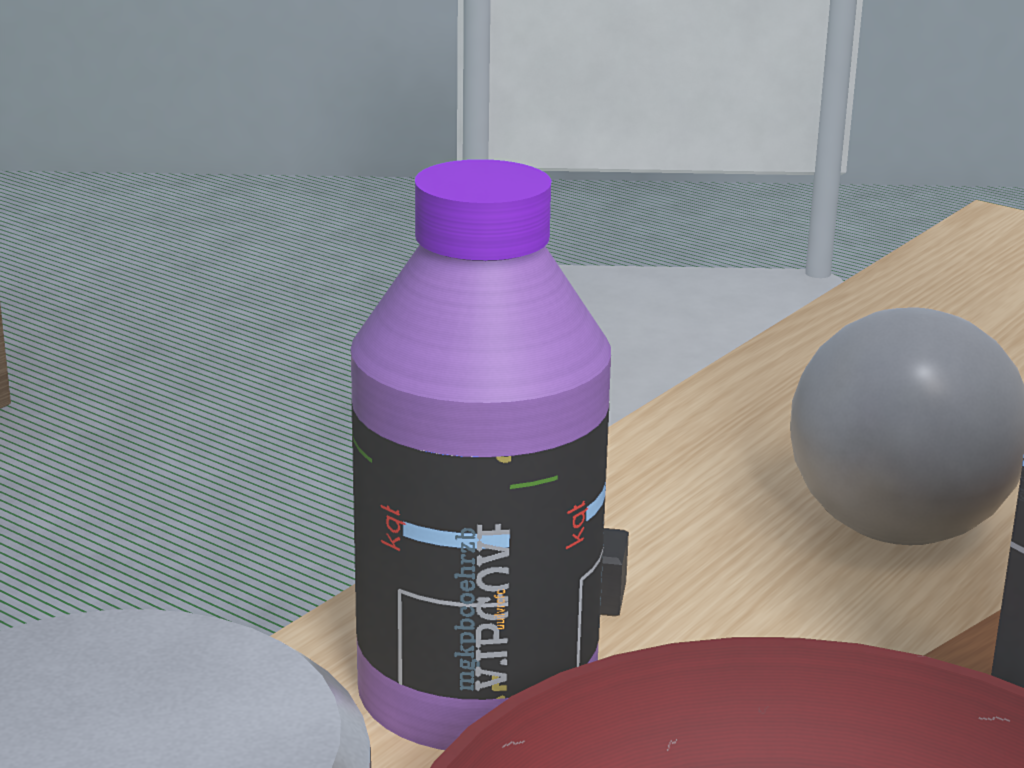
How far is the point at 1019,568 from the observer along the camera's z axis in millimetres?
389

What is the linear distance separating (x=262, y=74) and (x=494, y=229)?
3.378 m

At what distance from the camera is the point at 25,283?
126.63 inches

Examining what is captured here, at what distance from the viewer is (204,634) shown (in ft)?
0.909

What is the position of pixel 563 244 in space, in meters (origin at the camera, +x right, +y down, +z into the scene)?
(0.095, -0.258, 3.438)

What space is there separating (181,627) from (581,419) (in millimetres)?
150

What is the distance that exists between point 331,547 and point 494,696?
1994 millimetres

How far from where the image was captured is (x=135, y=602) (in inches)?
89.54

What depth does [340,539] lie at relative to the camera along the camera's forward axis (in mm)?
2424

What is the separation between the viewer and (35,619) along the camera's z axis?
223.5cm

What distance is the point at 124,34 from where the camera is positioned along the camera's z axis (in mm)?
3653

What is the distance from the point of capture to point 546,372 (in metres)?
0.402

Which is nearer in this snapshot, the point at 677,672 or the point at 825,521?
the point at 677,672

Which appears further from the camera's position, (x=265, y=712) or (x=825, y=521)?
(x=825, y=521)

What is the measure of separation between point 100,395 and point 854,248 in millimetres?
1435

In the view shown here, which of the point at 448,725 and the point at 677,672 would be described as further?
the point at 448,725

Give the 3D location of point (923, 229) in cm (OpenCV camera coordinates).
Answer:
(78.6, -29.5, 354.7)

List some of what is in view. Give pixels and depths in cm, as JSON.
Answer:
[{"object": "ball", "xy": [909, 426], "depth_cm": 49.0}]
